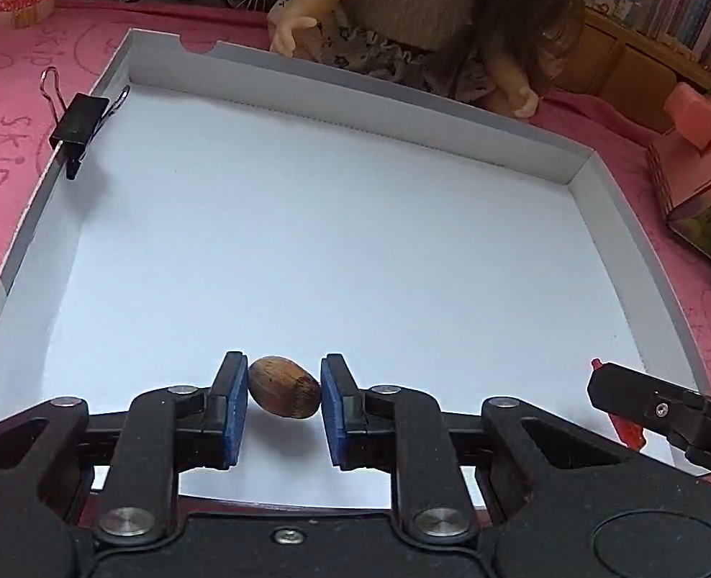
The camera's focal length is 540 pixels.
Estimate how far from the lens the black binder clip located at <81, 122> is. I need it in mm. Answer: 184 mm.
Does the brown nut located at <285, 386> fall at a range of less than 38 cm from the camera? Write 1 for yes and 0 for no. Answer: 1
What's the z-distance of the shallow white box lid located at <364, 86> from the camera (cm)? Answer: 28.5 cm.
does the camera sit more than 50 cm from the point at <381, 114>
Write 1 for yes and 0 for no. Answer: 0
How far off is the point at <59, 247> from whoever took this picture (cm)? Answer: 17.7 cm.
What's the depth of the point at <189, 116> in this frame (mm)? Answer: 260 mm.
